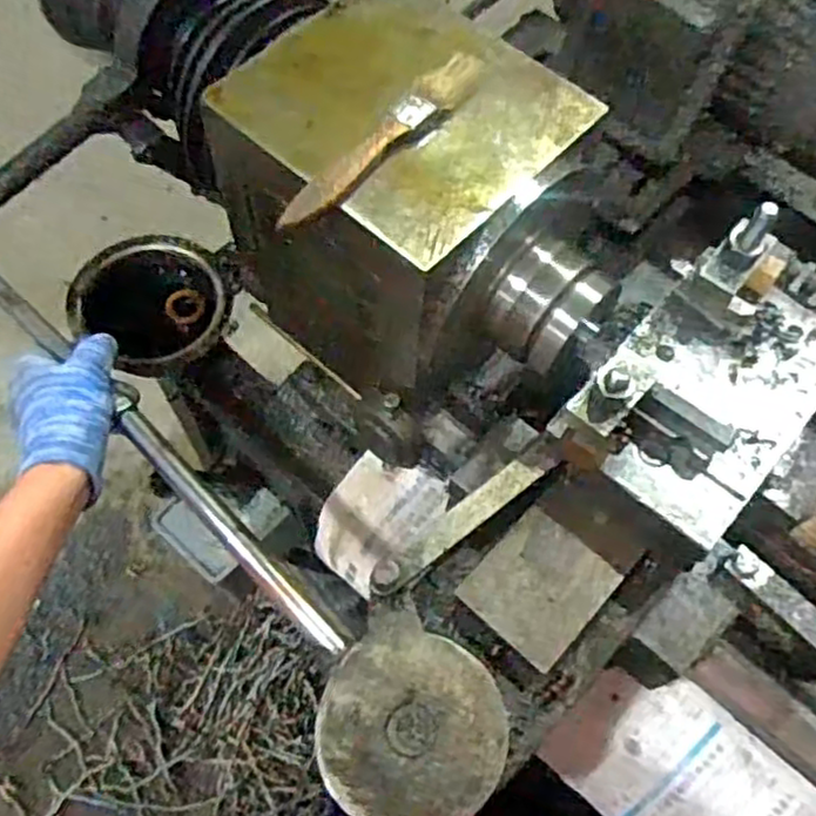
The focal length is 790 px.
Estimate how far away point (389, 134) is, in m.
0.411
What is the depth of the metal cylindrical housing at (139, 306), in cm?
69.1
